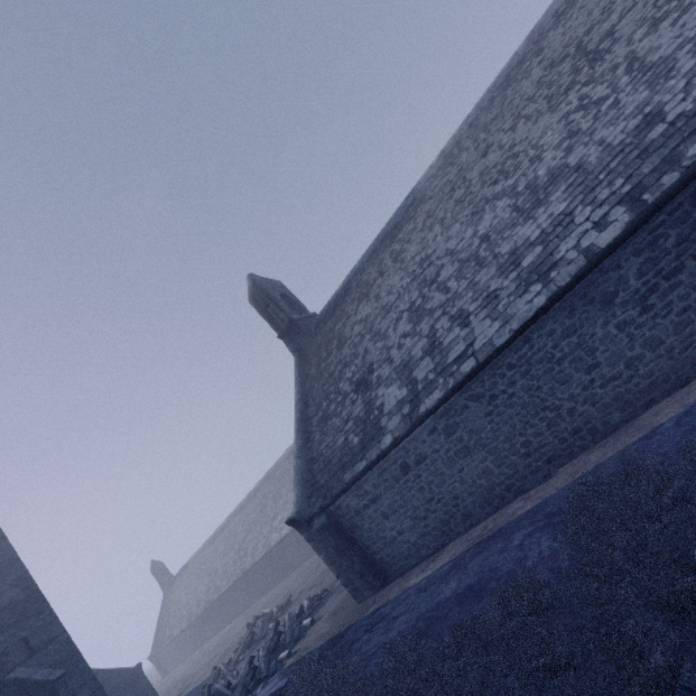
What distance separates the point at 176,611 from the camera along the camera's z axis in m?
50.6

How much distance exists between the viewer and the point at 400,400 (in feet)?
37.1

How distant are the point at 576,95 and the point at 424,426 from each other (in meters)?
8.82

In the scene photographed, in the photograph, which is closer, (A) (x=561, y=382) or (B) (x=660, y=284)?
(B) (x=660, y=284)

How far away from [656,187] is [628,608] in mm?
7046

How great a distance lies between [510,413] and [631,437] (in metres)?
2.32

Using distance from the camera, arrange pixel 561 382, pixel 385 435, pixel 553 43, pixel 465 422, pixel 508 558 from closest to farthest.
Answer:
pixel 508 558, pixel 561 382, pixel 465 422, pixel 385 435, pixel 553 43

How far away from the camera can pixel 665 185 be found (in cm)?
753

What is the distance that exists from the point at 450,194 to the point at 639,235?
6733 millimetres

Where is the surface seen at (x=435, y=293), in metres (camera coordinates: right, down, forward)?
(2.48, -1.50, 11.98)

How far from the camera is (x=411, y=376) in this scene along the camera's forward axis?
11.4 m

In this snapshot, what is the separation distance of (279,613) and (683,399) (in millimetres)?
21348

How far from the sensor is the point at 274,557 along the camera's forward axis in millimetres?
37305

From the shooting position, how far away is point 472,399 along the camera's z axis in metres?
9.86

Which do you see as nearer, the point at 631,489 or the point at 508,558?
the point at 631,489

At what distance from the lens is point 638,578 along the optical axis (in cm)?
416

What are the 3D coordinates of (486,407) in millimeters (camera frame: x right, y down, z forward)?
(3229, 1408, 9730)

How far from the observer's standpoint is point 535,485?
9.48m

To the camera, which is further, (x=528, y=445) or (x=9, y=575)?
(x=9, y=575)

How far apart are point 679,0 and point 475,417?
377 inches

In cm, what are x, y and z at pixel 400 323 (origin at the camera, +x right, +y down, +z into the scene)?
(161, -70, 1288)

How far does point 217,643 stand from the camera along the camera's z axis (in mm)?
35760

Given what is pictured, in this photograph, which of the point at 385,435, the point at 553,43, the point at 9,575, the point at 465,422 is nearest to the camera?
the point at 465,422
